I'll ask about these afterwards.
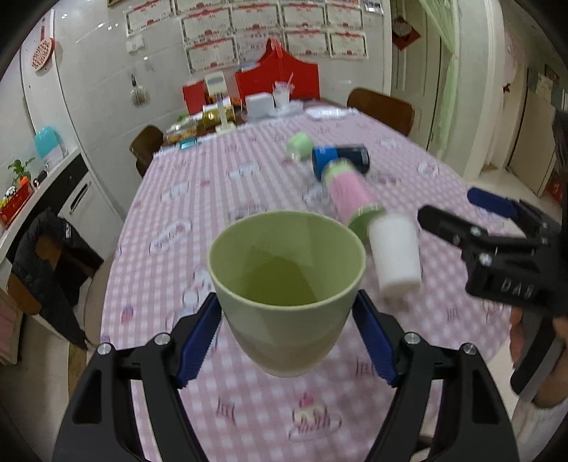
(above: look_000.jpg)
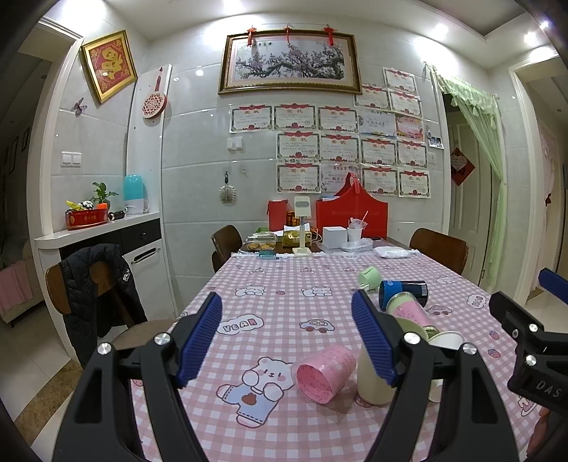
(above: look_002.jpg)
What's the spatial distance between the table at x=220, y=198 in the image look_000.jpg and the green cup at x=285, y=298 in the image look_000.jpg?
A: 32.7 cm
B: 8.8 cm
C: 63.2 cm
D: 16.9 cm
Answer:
A
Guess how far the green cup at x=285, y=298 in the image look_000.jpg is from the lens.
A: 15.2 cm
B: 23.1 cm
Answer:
A
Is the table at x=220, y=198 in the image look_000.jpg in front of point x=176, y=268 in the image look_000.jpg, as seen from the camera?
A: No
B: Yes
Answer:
A
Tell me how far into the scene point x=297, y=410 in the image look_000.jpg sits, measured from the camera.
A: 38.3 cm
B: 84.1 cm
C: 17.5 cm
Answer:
C
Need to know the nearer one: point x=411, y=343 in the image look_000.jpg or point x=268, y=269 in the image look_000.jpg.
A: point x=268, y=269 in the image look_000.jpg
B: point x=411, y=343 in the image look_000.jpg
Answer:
B
